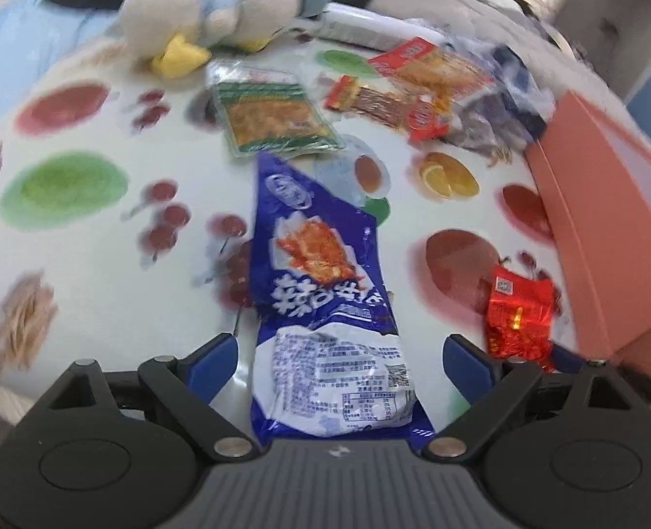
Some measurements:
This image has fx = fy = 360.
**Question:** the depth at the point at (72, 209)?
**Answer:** Somewhere near 20.0 cm.

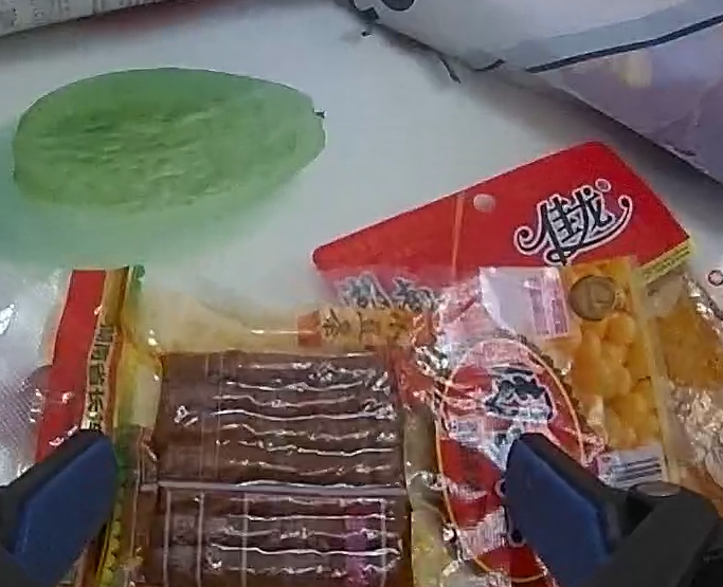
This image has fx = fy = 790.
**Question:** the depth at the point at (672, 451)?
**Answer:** Somewhere near 16.9 cm.

